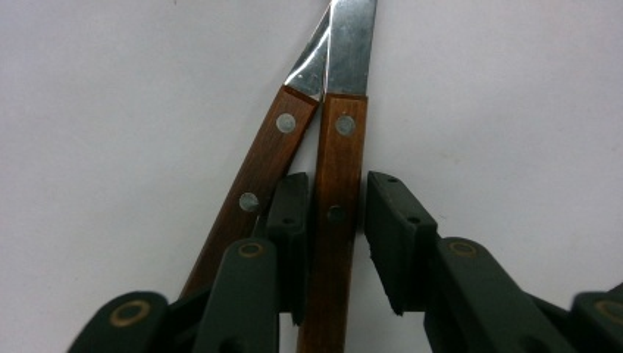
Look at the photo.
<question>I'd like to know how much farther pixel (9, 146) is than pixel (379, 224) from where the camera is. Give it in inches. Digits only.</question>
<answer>0.8</answer>
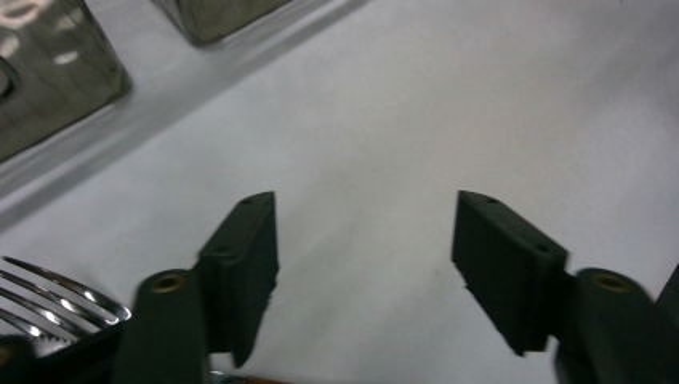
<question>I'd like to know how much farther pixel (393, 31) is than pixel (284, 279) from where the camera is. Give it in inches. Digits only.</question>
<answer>2.1</answer>
